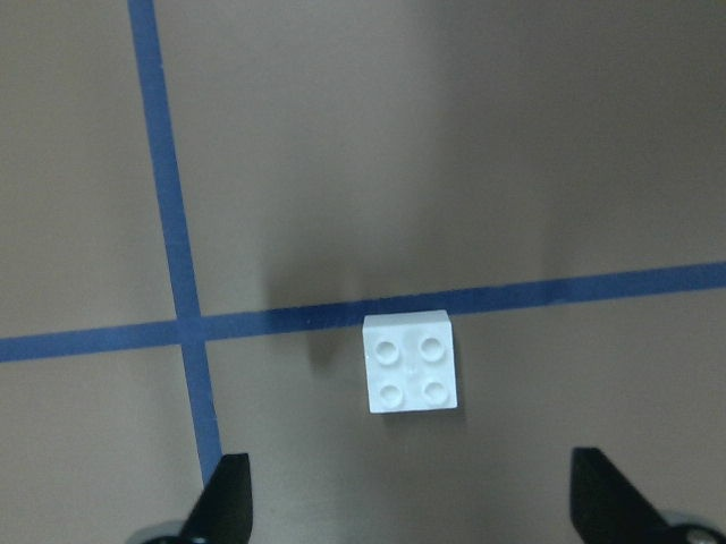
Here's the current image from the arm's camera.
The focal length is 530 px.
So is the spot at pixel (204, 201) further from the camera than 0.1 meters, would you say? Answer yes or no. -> Yes
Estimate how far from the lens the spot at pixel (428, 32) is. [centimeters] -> 19.4 centimeters
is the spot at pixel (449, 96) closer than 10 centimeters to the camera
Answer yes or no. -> No
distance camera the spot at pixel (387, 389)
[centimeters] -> 19.0 centimeters
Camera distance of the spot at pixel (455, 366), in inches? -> 8.2 inches
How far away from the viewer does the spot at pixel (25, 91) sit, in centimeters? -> 20.1 centimeters
